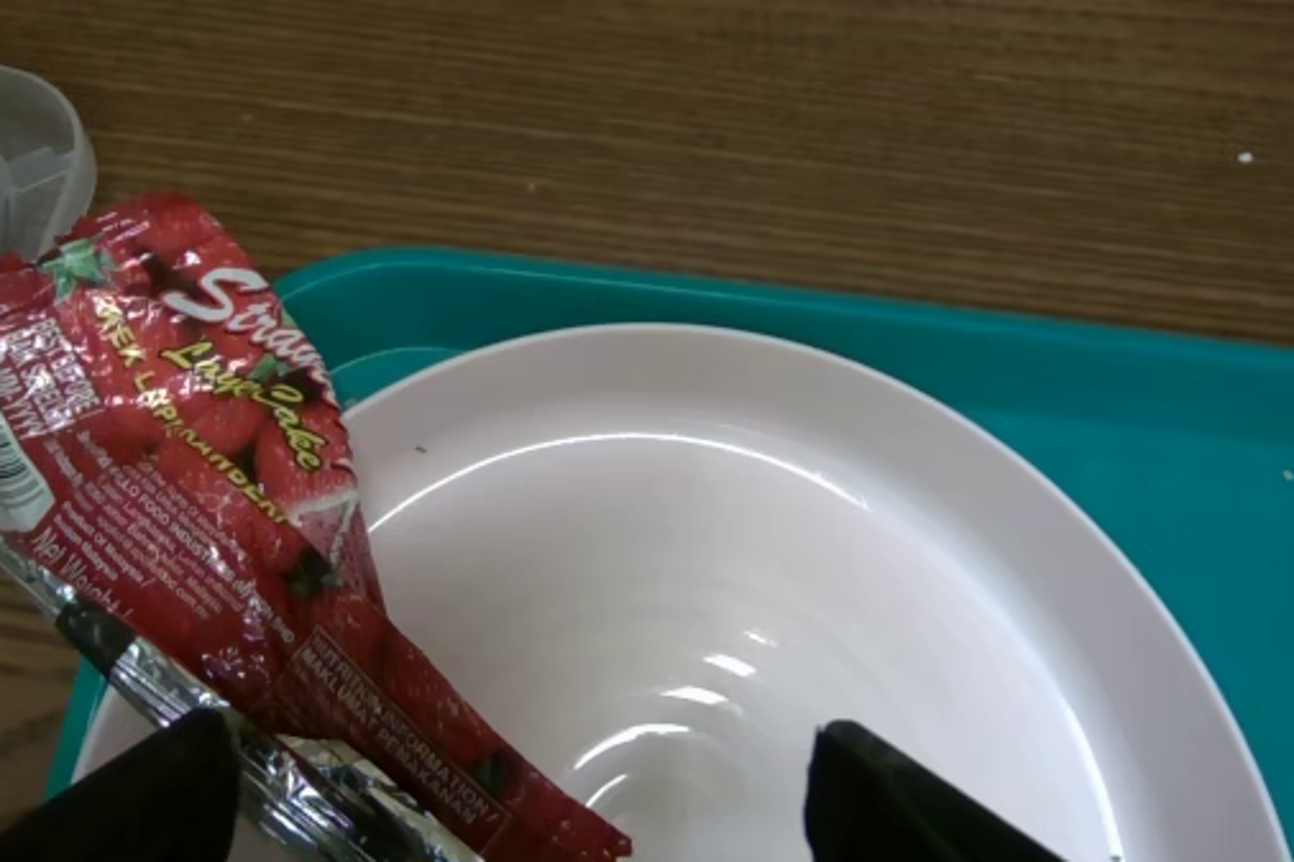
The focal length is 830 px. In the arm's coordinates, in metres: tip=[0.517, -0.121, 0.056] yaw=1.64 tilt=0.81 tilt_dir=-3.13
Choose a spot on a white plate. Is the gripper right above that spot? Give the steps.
White plate: at (719, 551)
Spot straight below the gripper: (513, 756)
Error right in the image: about 0.041 m
Error up in the image: about 0.038 m
Image right, in the arm's axes = (cos(yaw), sin(yaw)) = (cos(1.64), sin(1.64)) = (-0.069, 0.998)
Image up, in the arm's axes = (-sin(yaw), cos(yaw)) = (-0.998, -0.069)
Move = error right * image right + error up * image up = 0.041 * (-0.069, 0.998) + 0.038 * (-0.998, -0.069) = (-0.041, 0.038) m
New position = tip + move = (0.517, -0.121) + (-0.041, 0.038) = (0.476, -0.083) m
Distance to move = sqrt((-0.041)^2 + 0.038^2) = 0.056 m
Lined up (within 0.02 m)? 0.056 >= 0.02, so no
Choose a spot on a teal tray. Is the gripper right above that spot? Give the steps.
Teal tray: at (1175, 425)
Spot straight below the gripper: (513, 756)
Error right in the image: about 0.142 m
Error up in the image: about 0.068 m
Image right, in the arm's axes = (cos(yaw), sin(yaw)) = (cos(1.64), sin(1.64)) = (-0.069, 0.998)
Image up, in the arm's axes = (-sin(yaw), cos(yaw)) = (-0.998, -0.069)
Move = error right * image right + error up * image up = 0.142 * (-0.069, 0.998) + 0.068 * (-0.998, -0.069) = (-0.078, 0.137) m
New position = tip + move = (0.517, -0.121) + (-0.078, 0.137) = (0.439, 0.016) m
Distance to move = sqrt((-0.078)^2 + 0.137^2) = 0.158 m
Lined up (within 0.02 m)? 0.158 >= 0.02, so no
